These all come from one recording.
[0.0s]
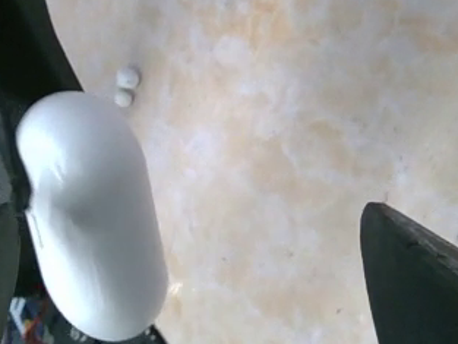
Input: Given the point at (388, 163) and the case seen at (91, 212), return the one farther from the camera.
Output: point at (388, 163)
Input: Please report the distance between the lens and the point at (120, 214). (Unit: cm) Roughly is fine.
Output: 16
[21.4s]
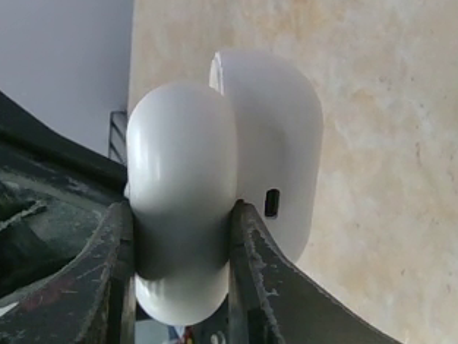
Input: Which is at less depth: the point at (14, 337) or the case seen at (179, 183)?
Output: point at (14, 337)
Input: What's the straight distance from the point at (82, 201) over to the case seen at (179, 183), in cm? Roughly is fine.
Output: 5
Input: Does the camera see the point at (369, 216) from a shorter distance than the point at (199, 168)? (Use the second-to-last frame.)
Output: yes
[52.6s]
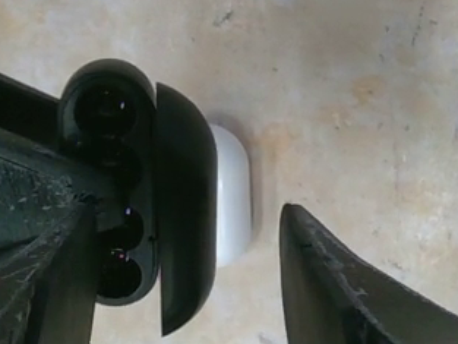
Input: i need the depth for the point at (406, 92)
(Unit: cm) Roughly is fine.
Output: 26
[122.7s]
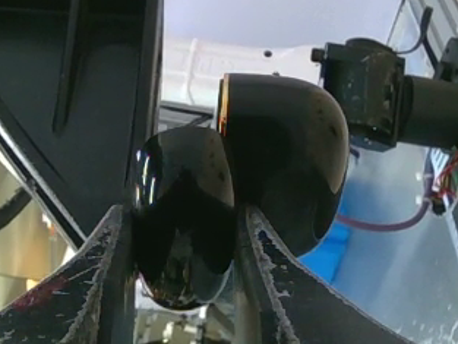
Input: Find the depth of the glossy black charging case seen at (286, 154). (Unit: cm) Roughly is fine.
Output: 14
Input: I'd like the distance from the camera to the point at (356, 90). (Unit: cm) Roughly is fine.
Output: 53
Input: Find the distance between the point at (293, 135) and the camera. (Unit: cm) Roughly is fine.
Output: 14
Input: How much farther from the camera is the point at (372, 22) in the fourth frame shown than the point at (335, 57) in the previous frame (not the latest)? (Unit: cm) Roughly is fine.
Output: 59
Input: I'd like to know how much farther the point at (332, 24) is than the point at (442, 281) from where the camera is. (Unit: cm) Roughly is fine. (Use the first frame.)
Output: 22
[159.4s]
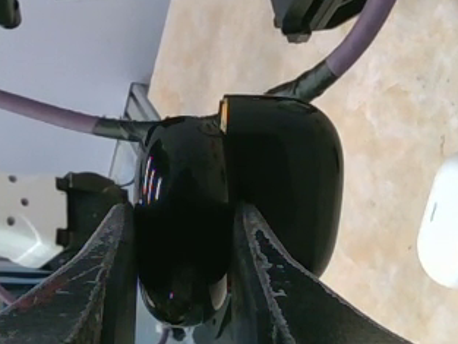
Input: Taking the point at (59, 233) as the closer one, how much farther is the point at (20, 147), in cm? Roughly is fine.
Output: 33
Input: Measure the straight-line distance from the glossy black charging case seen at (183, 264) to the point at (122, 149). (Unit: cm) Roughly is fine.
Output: 74
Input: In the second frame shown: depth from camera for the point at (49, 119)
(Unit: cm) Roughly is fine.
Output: 78
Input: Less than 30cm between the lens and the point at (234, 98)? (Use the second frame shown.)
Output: yes
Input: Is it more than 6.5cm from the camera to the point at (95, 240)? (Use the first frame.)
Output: yes
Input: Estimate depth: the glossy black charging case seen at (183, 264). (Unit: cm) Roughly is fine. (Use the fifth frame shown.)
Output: 14
